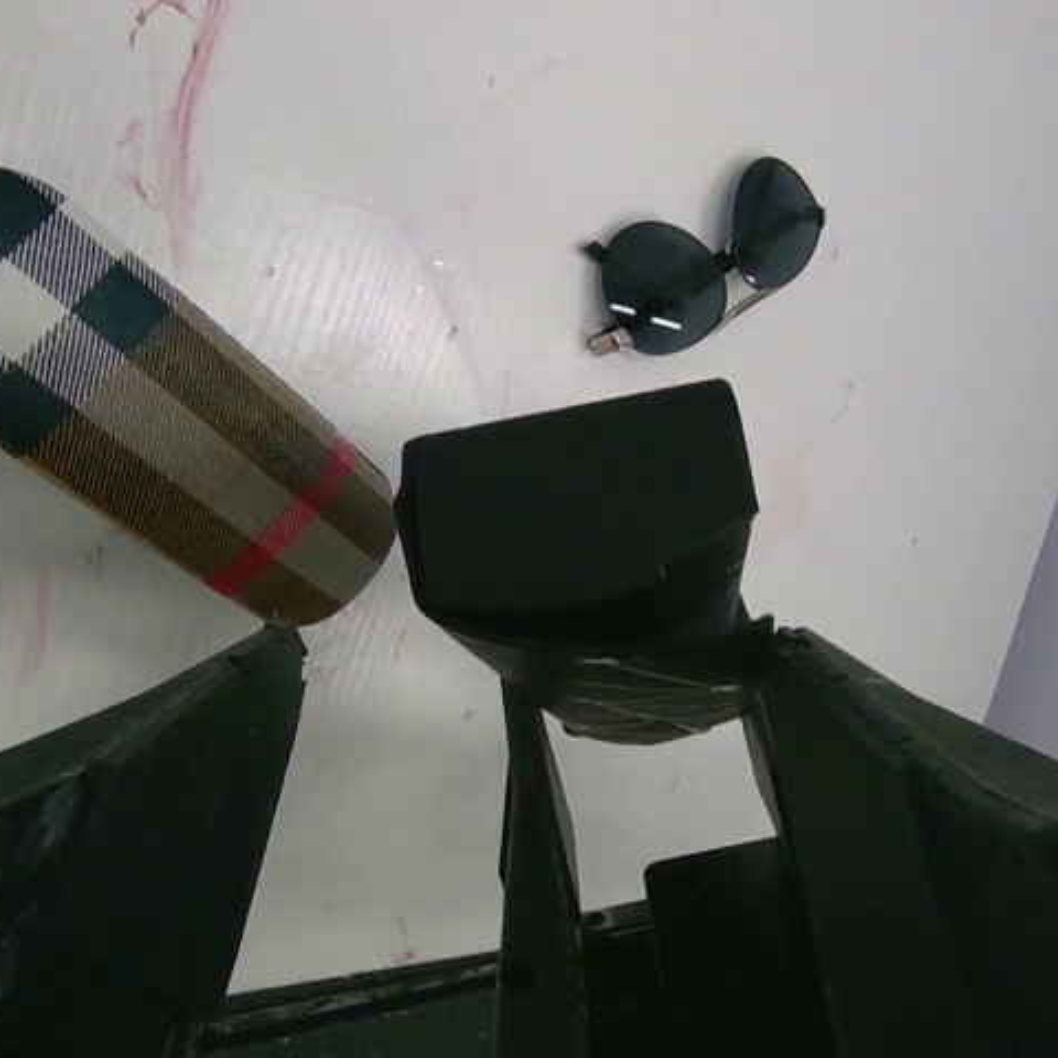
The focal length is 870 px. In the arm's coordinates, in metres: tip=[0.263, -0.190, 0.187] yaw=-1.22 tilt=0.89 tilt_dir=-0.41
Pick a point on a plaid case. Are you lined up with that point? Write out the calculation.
Plaid case: pixel (5, 307)
Where the gripper would land if lowered vertically: (535, 648)
Offset right in the picture ~ -0.051 m
Offset up in the picture ~ 0.058 m
Picture right, in the arm's axes = (cos(yaw), sin(yaw)) = (cos(-1.22), sin(-1.22)) = (0.344, -0.939)
Picture up, in the arm's axes = (-sin(yaw), cos(yaw)) = (0.939, 0.344)
Move = offset right * picture right + offset up * picture up = -0.051 * (0.344, -0.939) + 0.058 * (0.939, 0.344) = (0.037, 0.068) m
Goal = tip + move = (0.263, -0.190) + (0.037, 0.068) = (0.300, -0.122) m
Length of the move = sqrt(0.037**2 + 0.068**2) = 0.077 m
Lined up (within 0.02 m)? 0.077 >= 0.02, so no
